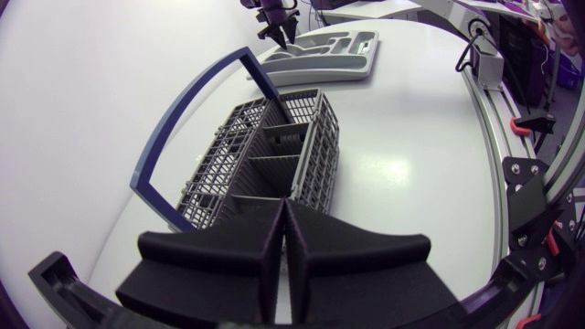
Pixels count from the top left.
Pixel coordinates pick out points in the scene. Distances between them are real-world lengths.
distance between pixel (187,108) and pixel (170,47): 10.4 inches
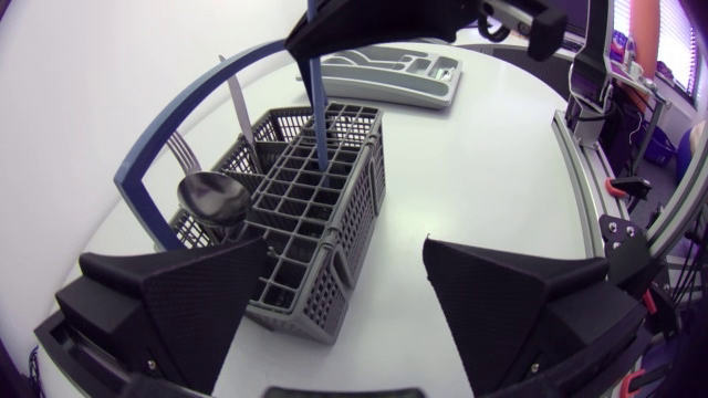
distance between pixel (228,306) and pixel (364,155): 6.2 inches
